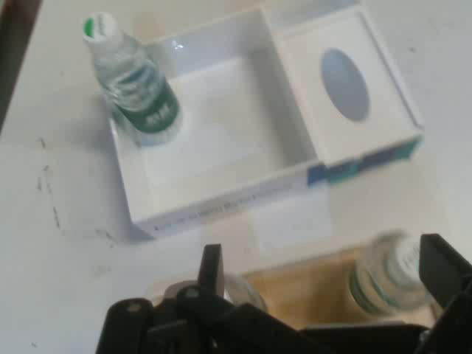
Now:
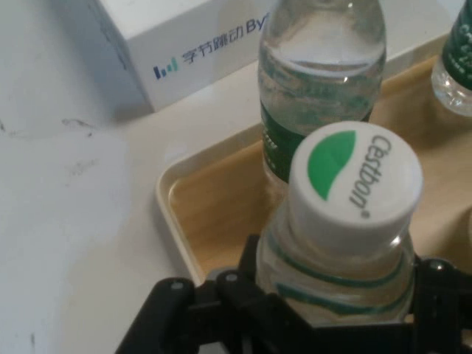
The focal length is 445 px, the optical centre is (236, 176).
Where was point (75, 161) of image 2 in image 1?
[98, 264]
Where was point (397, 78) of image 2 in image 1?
[330, 257]
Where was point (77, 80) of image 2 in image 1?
[113, 200]
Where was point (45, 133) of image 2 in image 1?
[85, 237]
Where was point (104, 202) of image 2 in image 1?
[109, 300]
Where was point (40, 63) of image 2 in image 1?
[92, 179]
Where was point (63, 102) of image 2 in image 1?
[101, 215]
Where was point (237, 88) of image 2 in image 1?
[216, 234]
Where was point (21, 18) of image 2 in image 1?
[86, 135]
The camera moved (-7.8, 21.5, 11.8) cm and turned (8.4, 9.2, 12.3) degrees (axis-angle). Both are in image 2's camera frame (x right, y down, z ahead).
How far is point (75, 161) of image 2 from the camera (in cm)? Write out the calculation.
Match in image 1: (98, 264)
Lens distortion: small
Without the rotation = (98, 264) rotated by (-8.4, -9.2, -12.3) degrees = (39, 382)
Disparity in y = 382 - 161 = 221 px
Pixels from centre = 382 - 176 = 206 px
Depth = (focal length * move down - pixels from centre * move ahead) / disparity = (445 * 21.5 - 206 * 11.8) / 221 = (9567.5 - 2430.8) / 221 = 7136.7 / 221 = 32.3 cm
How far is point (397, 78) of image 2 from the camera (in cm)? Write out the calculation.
Match in image 1: (330, 257)
Lens distortion: small
Without the rotation = (330, 257) rotated by (-8.4, -9.2, -12.3) degrees = (282, 309)
Disparity in y = 309 - 78 = 231 px
Pixels from centre = 309 - 176 = 133 px
Depth = (focal length * move down - pixels from centre * move ahead) / disparity = (445 * 21.5 - 133 * 11.8) / 231 = (9567.5 - 1569.4) / 231 = 7998.1 / 231 = 34.6 cm
